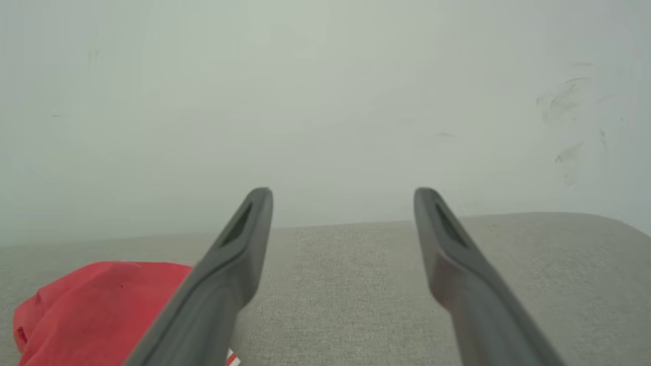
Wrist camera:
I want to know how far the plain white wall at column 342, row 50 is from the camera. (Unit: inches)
Looks like 21.5 inches.
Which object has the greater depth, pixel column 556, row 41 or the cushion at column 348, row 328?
That's pixel column 556, row 41.
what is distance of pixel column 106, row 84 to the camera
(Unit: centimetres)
It's roughly 59.3 centimetres from the lens.
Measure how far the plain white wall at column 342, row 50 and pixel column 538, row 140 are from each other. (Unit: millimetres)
Close to 351 millimetres.
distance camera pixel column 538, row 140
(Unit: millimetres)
The camera is 571 millimetres from pixel column 538, row 140.
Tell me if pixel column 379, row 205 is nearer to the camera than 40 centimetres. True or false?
false
